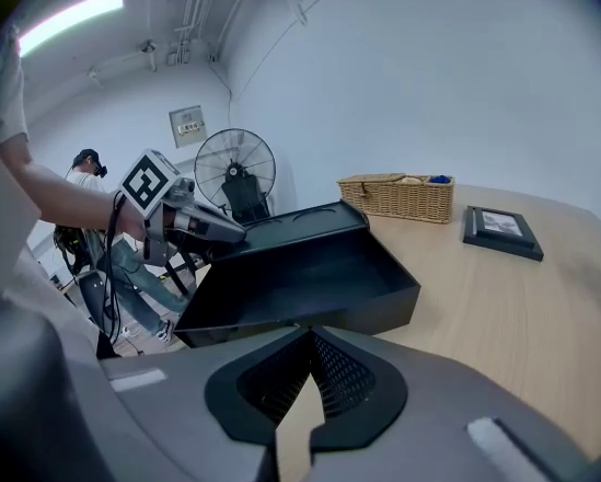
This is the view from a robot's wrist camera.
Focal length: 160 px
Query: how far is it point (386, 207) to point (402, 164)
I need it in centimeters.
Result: 55.6 cm
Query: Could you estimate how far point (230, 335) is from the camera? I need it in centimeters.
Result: 13.2 cm
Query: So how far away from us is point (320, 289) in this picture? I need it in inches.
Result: 8.4 in
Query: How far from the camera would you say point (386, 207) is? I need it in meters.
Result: 0.386 m
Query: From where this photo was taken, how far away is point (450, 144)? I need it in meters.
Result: 0.491 m
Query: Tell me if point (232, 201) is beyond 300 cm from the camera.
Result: no
